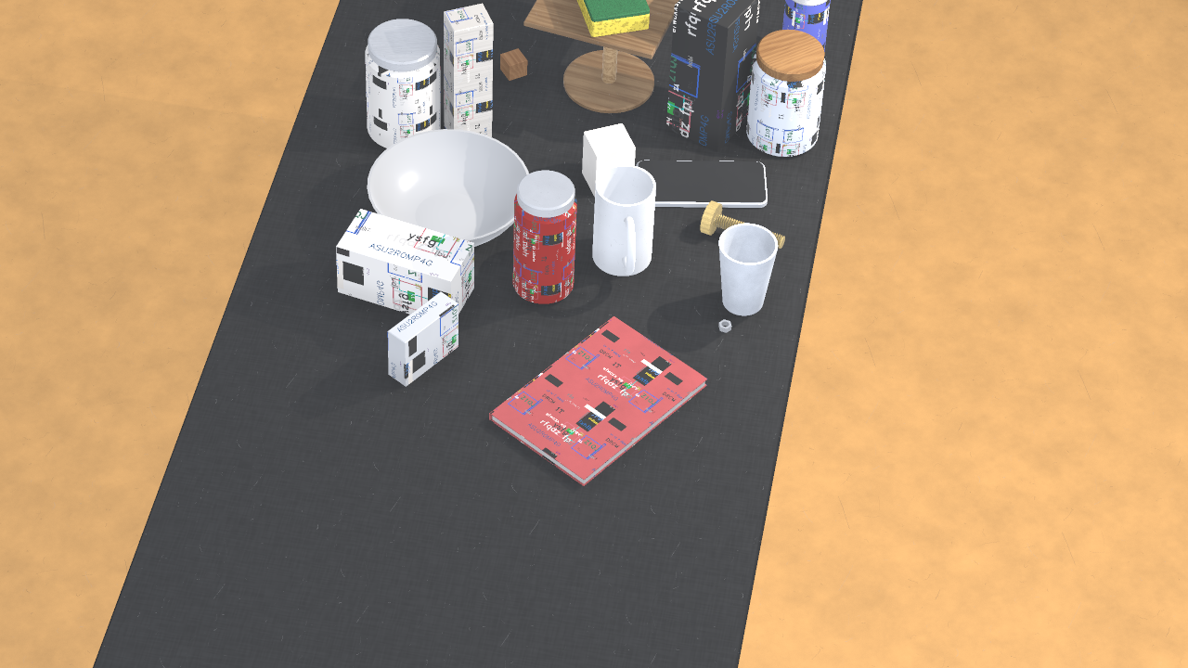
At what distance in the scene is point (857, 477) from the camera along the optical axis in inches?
169.37

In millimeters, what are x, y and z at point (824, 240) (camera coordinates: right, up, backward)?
(347, 140, -4625)

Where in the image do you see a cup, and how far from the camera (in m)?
(746, 266), 3.384 m

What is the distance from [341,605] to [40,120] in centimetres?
181.4

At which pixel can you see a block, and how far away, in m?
(605, 151), 3.537 m

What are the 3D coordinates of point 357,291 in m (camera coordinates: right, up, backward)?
(-0.264, 0.047, -3.445)

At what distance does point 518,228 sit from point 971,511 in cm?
112.8

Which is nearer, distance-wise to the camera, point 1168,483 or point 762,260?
point 762,260

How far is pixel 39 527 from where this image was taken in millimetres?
4192

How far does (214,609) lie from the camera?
3.142 meters

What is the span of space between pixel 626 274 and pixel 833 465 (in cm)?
91.6

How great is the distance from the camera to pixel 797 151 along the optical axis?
3626mm

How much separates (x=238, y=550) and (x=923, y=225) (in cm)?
174.1

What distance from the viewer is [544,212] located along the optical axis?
3.349 meters

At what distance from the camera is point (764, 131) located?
11.842 ft

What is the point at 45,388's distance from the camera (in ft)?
14.331

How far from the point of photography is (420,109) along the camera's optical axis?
357.4cm

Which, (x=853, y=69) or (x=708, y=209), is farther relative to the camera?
(x=853, y=69)

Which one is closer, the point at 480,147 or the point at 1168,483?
the point at 480,147
